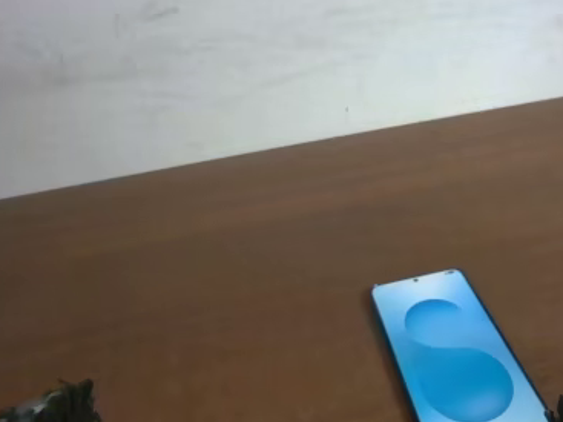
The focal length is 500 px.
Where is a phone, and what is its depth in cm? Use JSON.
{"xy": [477, 404], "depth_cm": 29.7}
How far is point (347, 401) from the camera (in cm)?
31.5
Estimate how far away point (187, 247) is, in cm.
46.5
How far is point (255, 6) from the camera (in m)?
0.519
